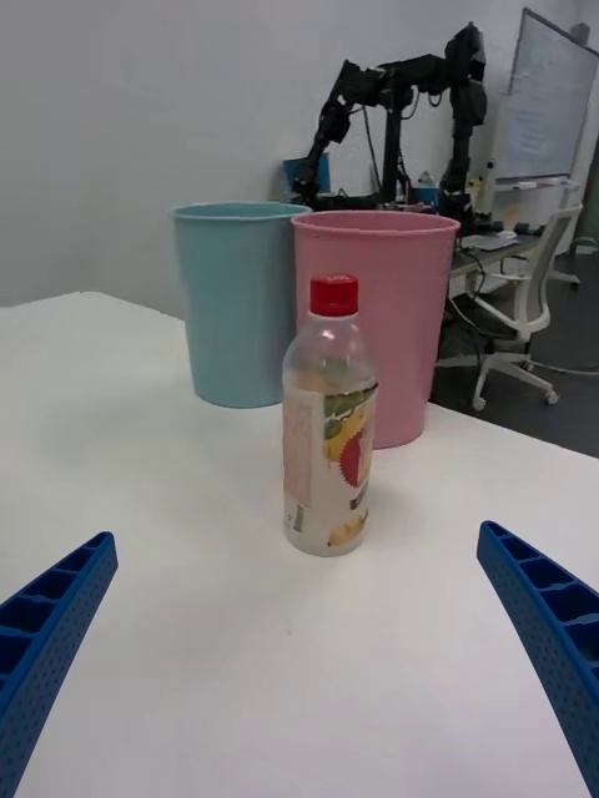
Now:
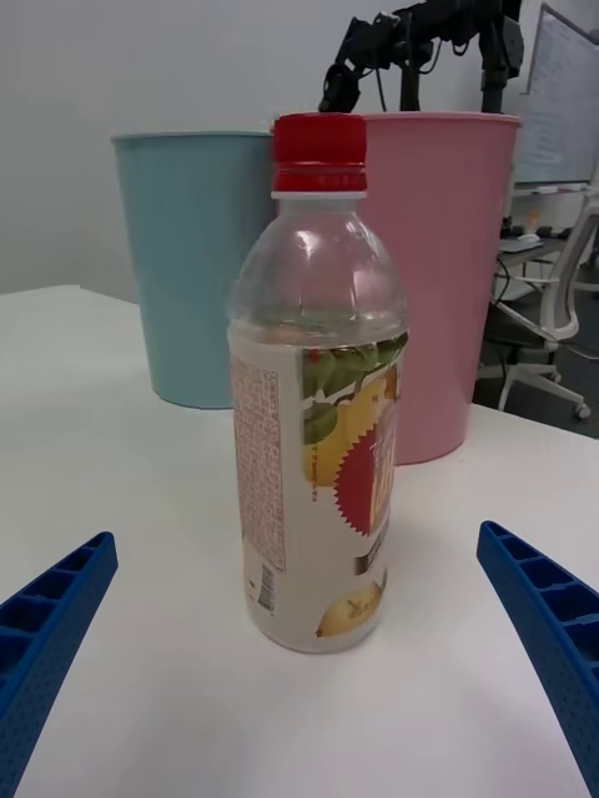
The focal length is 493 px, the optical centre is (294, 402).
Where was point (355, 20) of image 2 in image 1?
[347, 63]
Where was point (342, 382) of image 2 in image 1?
[344, 409]
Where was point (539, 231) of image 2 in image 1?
[517, 227]
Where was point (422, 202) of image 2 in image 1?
[392, 283]
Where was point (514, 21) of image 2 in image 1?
[477, 82]
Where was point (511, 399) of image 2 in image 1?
[486, 386]
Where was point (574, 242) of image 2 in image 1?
[545, 243]
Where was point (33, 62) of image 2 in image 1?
[50, 78]
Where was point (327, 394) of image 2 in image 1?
[336, 415]
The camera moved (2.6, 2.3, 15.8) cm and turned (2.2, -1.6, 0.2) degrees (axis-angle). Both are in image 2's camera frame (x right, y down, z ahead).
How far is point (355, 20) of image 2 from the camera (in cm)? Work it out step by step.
In image 1: (347, 63)
Lens distortion: too large to triangulate
Depth ≈ 88.2 cm
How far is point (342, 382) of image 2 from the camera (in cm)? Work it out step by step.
In image 1: (344, 409)
Lens distortion: small
With the camera's turn undone = (344, 409) rotated by (-2.2, 1.6, -0.2) degrees = (358, 428)
Parallax in y = 428 − 382 = 46 px
Pixels from centre = 428 − 402 = 26 px
Depth = (focal length × move down − pixels from centre × move ahead) ÷ parallax = (493 × 2.3 − 26 × 15.8) ÷ 46 = (1133.9 − 410.8) ÷ 46 = 723.1 ÷ 46 = 15.7 cm
